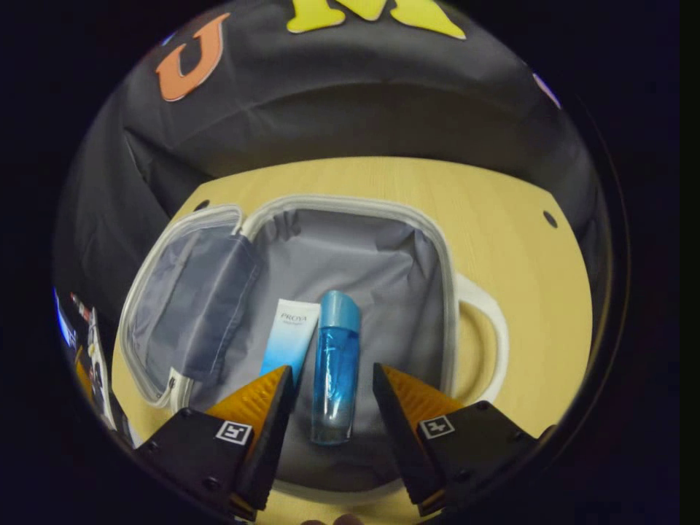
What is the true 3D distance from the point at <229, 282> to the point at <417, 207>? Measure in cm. 29.7 centimeters
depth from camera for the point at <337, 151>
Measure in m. 0.486 meters
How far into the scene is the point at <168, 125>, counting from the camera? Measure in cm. 44.5 centimeters
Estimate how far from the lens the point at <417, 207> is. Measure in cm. 34.9 centimeters
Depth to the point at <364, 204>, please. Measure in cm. 22.6 centimeters
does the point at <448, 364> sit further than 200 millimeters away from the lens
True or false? false
